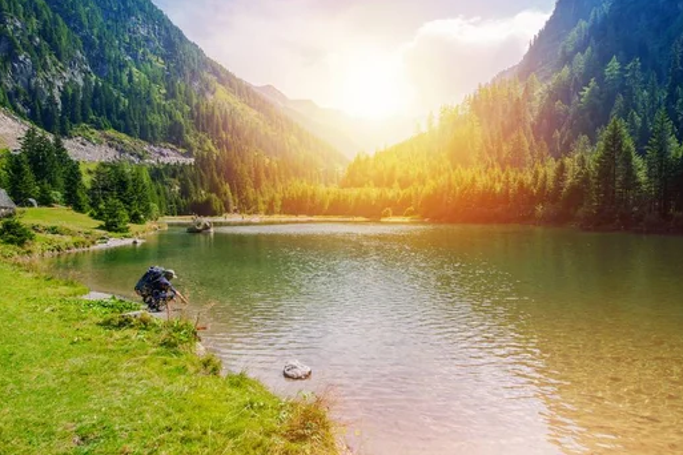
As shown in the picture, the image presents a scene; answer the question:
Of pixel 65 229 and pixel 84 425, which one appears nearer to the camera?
pixel 84 425

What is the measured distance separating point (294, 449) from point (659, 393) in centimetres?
1647

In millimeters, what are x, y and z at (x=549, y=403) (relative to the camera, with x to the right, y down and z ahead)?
(8687, 7385, 18785)

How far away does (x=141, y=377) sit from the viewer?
1682 cm

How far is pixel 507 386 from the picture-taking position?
67.6 ft

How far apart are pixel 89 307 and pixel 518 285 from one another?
37130 millimetres

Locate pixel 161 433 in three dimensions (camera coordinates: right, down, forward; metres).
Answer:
(-5.07, 5.81, 12.74)

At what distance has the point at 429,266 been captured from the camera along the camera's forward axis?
191 feet

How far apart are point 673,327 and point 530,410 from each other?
17.8 metres

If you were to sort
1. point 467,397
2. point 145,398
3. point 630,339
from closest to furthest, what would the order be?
point 145,398 < point 467,397 < point 630,339

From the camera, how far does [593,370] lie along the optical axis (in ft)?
73.1

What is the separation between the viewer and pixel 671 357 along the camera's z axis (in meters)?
23.8

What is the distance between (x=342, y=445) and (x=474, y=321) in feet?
64.7

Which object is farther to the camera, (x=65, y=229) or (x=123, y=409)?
(x=65, y=229)

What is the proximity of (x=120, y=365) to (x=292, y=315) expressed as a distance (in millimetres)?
16597

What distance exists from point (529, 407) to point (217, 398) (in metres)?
12.4

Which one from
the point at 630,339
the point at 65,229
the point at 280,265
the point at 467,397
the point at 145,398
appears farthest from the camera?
the point at 65,229

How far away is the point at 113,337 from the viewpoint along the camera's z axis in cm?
2154

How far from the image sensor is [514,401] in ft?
62.4

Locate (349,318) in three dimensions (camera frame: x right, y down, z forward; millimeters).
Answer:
(597, 6727, 33034)

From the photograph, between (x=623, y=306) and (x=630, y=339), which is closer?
(x=630, y=339)

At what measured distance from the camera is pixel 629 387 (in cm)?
2011

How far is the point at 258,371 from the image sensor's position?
72.5 feet
